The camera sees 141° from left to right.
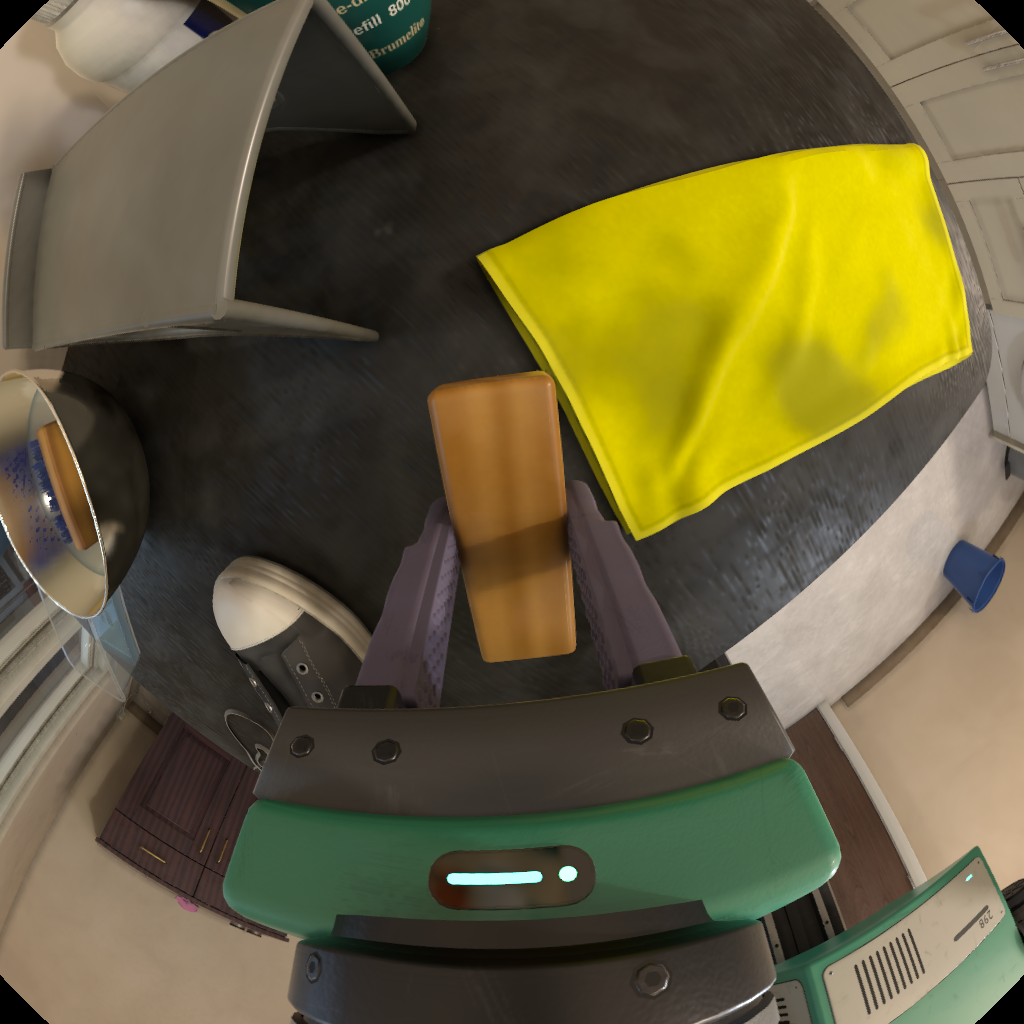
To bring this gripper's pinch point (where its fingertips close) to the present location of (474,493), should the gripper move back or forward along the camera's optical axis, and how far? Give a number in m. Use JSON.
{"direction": "back", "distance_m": 0.033}

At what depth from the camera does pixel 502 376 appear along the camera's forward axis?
0.433 ft

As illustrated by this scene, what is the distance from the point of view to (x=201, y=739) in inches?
54.20

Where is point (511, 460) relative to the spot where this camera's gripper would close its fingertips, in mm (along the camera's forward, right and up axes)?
(-38, 0, 14)

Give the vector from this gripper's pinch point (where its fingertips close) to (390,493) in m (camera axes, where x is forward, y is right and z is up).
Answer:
(0.081, -0.075, 0.010)

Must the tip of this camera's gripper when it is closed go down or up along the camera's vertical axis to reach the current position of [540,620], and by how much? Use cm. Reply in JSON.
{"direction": "down", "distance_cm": 4.4}

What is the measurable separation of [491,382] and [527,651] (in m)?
0.105

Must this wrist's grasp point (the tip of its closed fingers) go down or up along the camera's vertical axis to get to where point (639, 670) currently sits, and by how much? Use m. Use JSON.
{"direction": "down", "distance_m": 0.032}

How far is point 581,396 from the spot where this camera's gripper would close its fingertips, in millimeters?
86

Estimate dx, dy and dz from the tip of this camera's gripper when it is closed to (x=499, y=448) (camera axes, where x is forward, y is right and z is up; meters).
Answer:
(-0.039, -0.003, 0.018)

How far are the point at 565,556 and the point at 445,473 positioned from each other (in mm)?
51

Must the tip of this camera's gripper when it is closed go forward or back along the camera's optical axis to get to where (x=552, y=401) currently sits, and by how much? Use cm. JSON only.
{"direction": "back", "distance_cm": 4.5}

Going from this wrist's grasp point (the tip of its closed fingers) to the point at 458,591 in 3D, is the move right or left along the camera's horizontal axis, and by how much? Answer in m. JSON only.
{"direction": "left", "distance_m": 0.036}

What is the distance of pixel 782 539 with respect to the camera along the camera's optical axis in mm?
266

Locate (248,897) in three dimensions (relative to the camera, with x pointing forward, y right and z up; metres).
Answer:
(0.029, -0.034, -0.049)

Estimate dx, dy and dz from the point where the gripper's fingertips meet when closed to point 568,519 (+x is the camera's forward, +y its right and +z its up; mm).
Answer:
(-27, 20, -4)

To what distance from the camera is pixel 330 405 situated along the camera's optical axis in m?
0.226

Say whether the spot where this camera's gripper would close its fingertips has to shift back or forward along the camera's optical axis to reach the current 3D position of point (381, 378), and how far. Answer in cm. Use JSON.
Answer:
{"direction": "forward", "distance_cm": 5.2}

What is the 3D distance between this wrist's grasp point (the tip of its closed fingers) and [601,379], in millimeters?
97

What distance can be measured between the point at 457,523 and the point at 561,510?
35 mm
